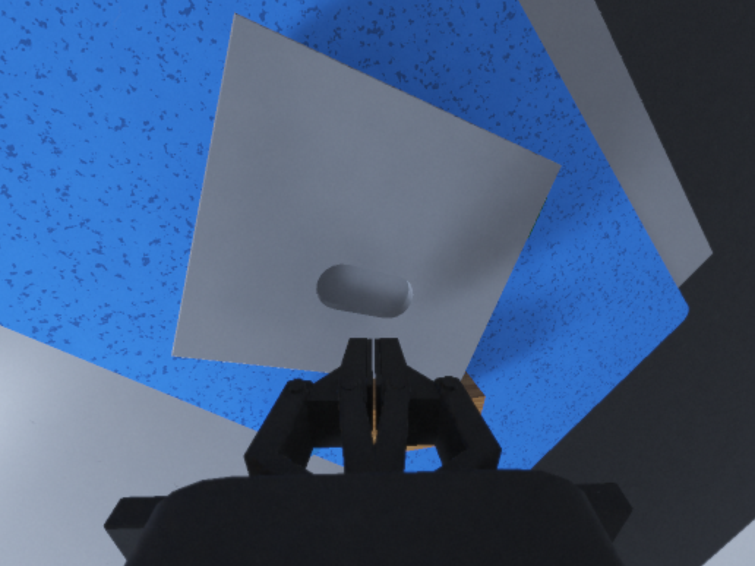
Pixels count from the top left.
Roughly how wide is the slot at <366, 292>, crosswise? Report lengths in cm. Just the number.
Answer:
2
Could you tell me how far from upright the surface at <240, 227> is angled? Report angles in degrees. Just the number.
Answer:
90
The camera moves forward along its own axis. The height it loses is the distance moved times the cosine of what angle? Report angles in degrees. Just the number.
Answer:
28
